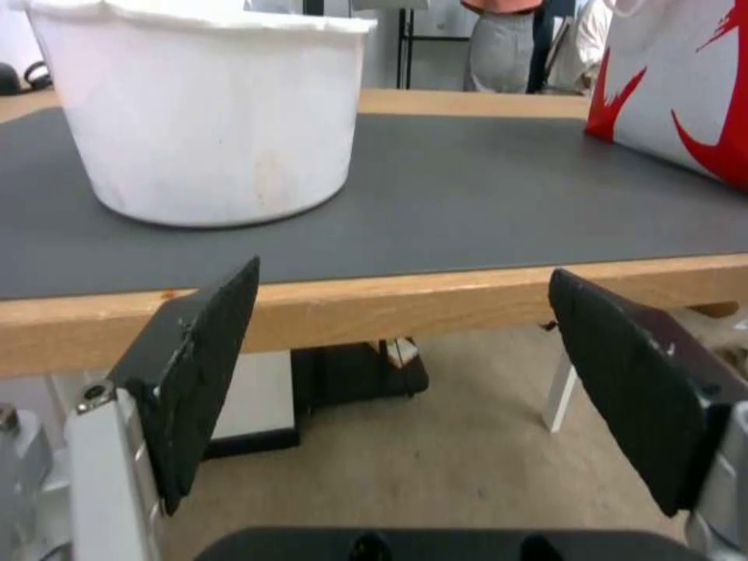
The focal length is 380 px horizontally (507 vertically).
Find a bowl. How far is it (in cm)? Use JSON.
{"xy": [203, 108], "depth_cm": 21.0}
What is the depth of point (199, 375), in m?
0.092
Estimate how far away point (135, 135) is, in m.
0.216
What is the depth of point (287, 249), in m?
0.241
